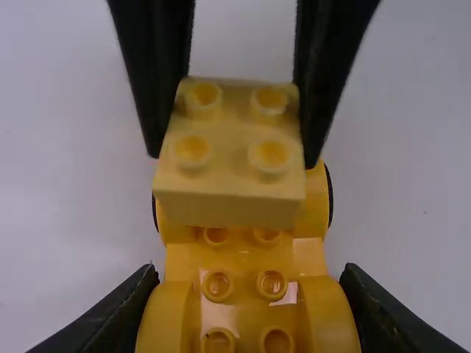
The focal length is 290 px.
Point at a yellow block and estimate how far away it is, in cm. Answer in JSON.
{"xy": [231, 169], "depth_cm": 6.8}
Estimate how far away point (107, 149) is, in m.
0.136
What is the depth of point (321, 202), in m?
0.092
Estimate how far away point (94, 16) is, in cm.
19.4
